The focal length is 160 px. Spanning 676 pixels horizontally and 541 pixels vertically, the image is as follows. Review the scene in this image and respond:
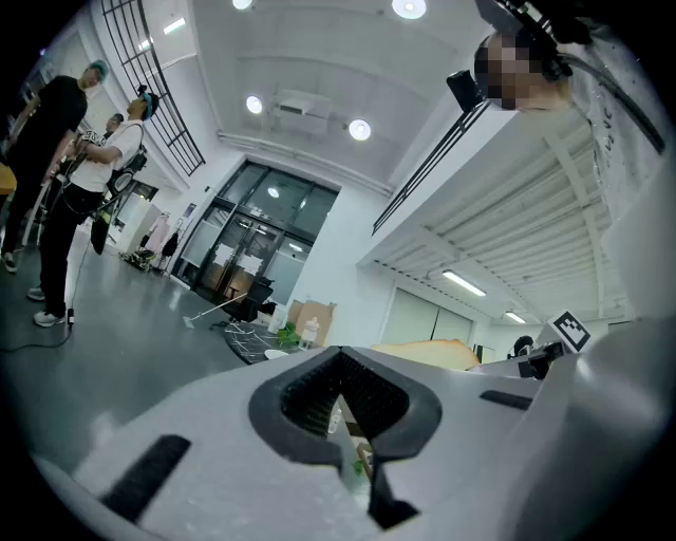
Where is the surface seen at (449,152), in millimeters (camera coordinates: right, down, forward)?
(1252, -1328, 1348)

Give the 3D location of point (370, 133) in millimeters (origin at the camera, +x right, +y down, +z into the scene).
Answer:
(759, -3289, 3127)

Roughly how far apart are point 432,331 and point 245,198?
22.552 feet

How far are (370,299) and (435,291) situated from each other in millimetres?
2202

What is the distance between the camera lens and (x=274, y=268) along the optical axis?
3900 mm

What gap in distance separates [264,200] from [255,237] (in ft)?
3.918

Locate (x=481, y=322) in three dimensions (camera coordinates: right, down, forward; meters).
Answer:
(5.239, 1.955, 4.566)

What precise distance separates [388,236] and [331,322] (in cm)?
222.7

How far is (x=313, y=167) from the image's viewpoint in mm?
4308

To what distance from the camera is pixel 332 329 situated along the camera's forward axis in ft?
11.725

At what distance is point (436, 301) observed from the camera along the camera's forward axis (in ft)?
14.215

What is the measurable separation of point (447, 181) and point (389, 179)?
338.5 cm

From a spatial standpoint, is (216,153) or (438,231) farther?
(216,153)

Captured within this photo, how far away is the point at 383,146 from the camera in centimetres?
333.1

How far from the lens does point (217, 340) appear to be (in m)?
1.903

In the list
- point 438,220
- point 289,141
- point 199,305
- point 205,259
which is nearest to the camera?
point 438,220

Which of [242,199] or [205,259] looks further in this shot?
[242,199]

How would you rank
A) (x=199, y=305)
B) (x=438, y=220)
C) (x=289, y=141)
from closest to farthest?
(x=438, y=220) < (x=199, y=305) < (x=289, y=141)

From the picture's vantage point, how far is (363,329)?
146.90 inches

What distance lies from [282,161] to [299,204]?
1.528 meters

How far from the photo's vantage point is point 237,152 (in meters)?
3.906

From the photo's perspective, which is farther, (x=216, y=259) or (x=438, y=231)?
(x=216, y=259)

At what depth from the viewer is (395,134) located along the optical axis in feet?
9.653
